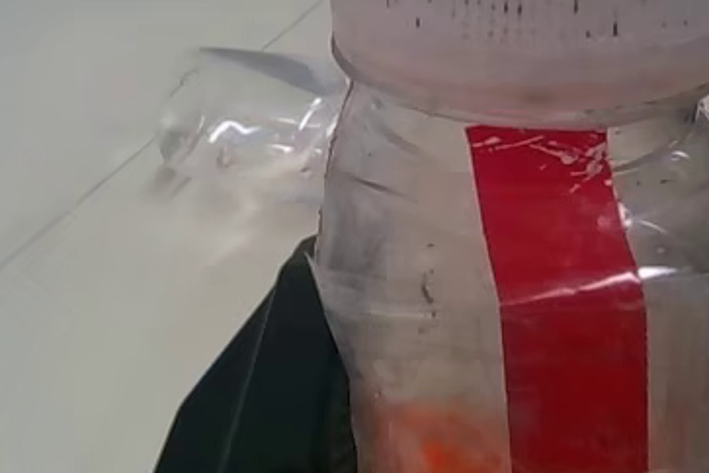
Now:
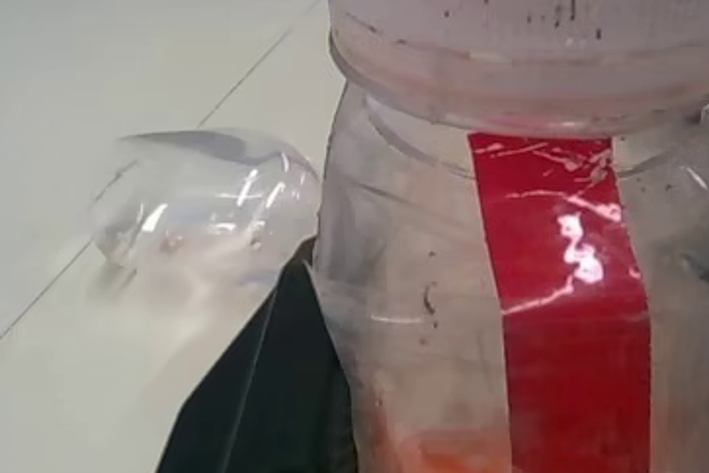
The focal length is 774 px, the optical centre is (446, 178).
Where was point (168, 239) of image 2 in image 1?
[224, 154]
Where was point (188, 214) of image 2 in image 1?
[248, 132]
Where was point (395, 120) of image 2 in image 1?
moved
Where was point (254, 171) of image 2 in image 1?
[318, 99]
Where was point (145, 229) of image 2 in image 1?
[206, 139]
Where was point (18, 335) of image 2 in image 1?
[71, 221]
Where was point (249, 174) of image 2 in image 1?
[312, 102]
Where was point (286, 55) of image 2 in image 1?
out of view
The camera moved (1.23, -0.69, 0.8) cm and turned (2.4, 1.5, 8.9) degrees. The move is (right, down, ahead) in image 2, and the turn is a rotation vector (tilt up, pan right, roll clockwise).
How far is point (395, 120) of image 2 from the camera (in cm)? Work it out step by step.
In image 1: it moved, so can't triangulate
Estimated depth: about 6.3 cm
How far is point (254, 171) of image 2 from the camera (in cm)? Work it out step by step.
In image 1: (318, 99)
Lens distortion: small
Corrected for the turn = (318, 99) rotated by (-2.4, -1.5, -8.9) degrees = (289, 154)
Disparity in x = 289 - 254 = 35 px
Pixels from centre = 289 - 446 = -157 px
Depth = (focal length * move right - pixels from centre * move ahead) / disparity = (774 * 1.23 - (-157) * 0.8) / 35 = (952.02 - (-125.6)) / 35 = 1077.62 / 35 = 30.8 cm
